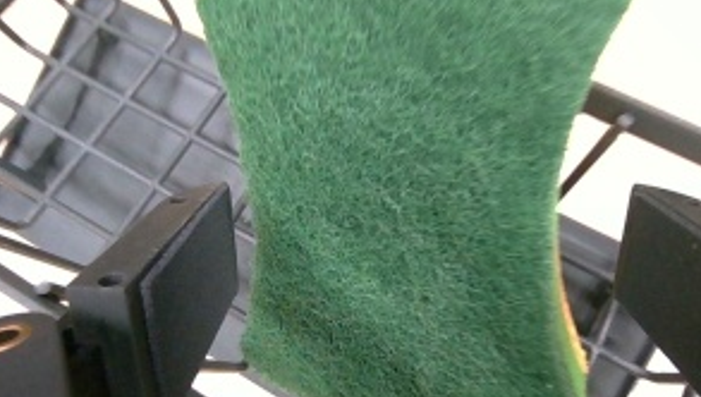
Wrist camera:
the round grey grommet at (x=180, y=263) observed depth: not in view
the green scouring sponge at (x=405, y=170) range from camera: 9.3 cm
